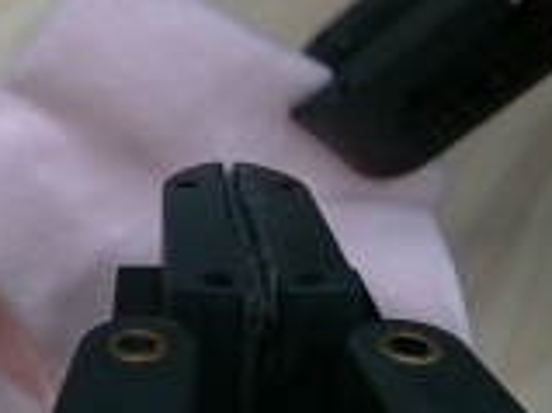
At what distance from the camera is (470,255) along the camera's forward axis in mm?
178

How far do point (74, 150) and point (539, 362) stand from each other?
0.352ft

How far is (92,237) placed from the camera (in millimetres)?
113

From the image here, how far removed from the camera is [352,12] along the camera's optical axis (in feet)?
0.439

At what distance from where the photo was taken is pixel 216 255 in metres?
0.072

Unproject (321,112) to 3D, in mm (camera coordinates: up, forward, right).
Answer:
(15, 123, 7)

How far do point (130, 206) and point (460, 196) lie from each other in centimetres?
9.8

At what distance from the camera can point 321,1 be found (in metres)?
0.221

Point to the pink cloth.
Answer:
[123, 102]

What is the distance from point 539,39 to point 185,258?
0.245ft

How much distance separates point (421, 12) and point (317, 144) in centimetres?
2.6

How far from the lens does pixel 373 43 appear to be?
12.5 cm

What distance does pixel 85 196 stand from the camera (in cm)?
11.3

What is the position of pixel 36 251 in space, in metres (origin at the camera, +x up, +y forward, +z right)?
(-0.007, 0.108, -0.036)

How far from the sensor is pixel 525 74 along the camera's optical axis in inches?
4.75
